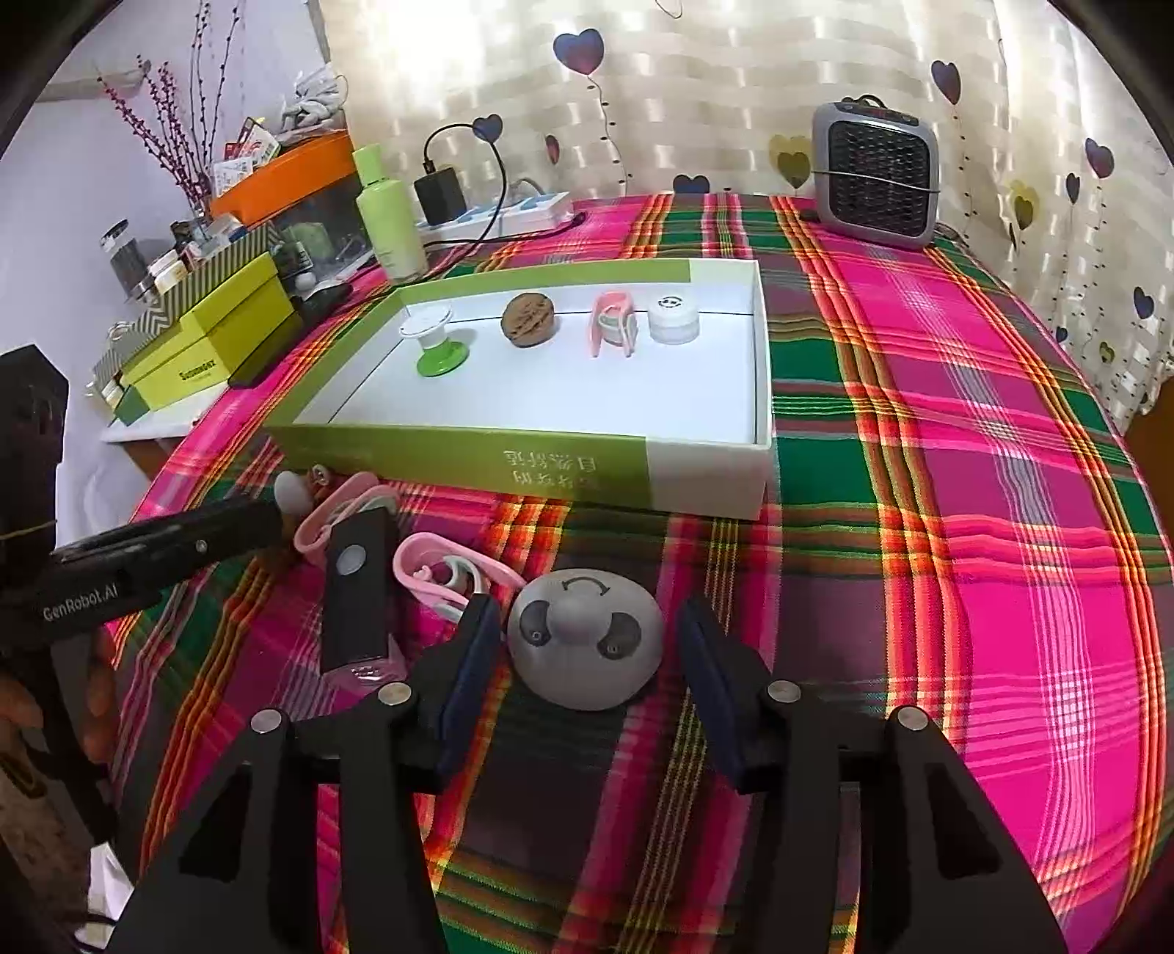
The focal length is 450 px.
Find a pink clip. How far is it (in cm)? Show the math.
Location: (613, 306)
Edge pixels: (589, 323), (636, 323)
Size in the image = 636 - 589 = 47 px
True size ≈ 2.5 cm
Depth = focal length × true size / size in the image = 450 × 2.5 / 47 = 23.9 cm
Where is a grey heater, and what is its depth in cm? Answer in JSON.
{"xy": [850, 187], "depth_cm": 26.7}
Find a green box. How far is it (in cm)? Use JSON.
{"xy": [666, 468], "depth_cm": 13.9}
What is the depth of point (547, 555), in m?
0.155
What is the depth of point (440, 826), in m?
0.099
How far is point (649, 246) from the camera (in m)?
0.328
